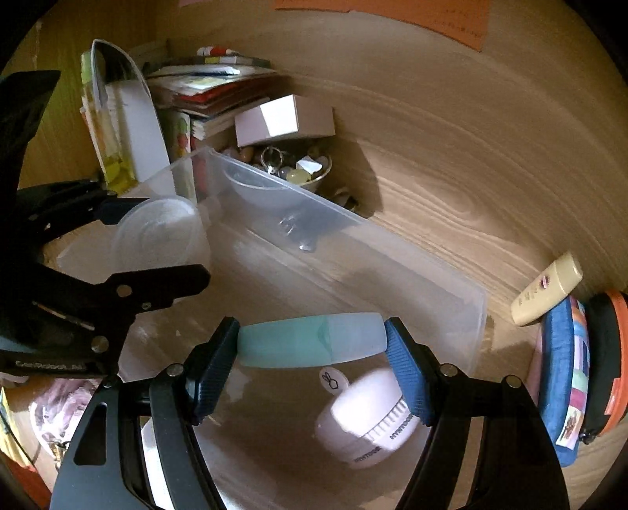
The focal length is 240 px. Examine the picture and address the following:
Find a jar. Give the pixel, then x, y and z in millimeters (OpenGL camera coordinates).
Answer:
[368,428], at (26, -73, -85)

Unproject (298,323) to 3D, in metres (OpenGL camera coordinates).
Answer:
(-0.005, -0.029, -0.110)

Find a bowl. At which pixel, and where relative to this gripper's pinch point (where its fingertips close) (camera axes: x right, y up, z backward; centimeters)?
[314,173], offset (0.3, 11.5, -7.6)

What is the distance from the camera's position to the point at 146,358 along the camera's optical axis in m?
0.146

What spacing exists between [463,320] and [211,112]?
0.251 metres

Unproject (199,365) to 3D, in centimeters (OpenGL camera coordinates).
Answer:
(-4.0, -3.8, -7.6)

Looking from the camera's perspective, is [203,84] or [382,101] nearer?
[203,84]

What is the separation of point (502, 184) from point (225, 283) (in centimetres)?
26.9

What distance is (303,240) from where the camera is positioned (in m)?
0.209

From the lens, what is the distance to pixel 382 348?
0.105m

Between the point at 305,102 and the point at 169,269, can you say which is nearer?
the point at 169,269

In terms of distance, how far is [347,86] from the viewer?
7.35 inches

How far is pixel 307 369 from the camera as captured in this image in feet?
0.521

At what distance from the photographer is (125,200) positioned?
0.398 feet

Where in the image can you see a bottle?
[547,288]

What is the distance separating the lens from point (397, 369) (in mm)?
92

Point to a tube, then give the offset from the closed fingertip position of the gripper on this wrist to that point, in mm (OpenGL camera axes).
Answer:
(311, 342), offset (0, 0, 25)

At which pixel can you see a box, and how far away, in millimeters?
(284,119), 171 millimeters

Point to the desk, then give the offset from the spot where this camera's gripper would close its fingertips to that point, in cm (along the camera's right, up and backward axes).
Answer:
(451, 188), offset (13.8, 10.8, -7.3)

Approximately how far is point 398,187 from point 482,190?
0.091 m

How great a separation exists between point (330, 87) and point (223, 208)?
166 millimetres

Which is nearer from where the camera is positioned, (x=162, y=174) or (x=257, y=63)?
(x=162, y=174)

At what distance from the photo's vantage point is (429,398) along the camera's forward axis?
0.062 m
